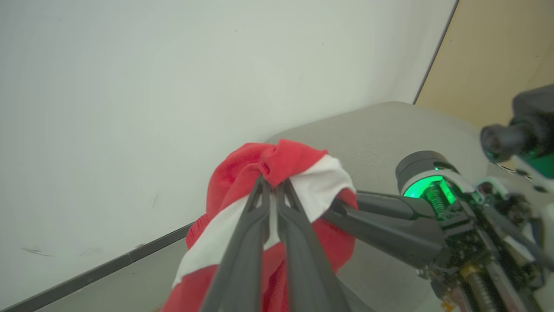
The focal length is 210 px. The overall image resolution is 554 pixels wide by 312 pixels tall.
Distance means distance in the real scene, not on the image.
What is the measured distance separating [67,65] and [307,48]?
0.59 m

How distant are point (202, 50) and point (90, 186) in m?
0.39

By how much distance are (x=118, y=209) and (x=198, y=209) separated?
228 millimetres

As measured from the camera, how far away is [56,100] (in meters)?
0.35

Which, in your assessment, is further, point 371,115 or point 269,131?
point 371,115

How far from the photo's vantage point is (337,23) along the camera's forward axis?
70.9 centimetres

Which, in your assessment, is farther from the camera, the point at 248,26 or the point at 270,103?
the point at 270,103

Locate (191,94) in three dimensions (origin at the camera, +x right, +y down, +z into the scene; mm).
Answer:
(-202, -135, 506)

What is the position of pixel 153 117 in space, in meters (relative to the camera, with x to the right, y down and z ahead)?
(-0.276, -0.074, 0.472)

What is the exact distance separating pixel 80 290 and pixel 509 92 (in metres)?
2.25

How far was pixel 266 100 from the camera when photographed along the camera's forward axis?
666 millimetres

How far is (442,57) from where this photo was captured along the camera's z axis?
4.789 feet

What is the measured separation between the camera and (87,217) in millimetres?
471

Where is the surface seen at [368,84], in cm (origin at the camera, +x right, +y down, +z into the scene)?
(45.9, -33.0, 105.4)

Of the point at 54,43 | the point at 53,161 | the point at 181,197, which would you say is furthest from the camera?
the point at 181,197

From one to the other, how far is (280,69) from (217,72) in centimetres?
20.7

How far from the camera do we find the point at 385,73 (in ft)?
3.67

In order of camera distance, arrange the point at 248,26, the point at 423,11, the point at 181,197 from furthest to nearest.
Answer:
1. the point at 423,11
2. the point at 181,197
3. the point at 248,26

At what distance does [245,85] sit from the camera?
1.941ft

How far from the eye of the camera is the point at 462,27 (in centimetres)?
132.9

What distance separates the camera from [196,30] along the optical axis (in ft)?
1.47

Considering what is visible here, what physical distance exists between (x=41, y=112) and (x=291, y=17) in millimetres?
592
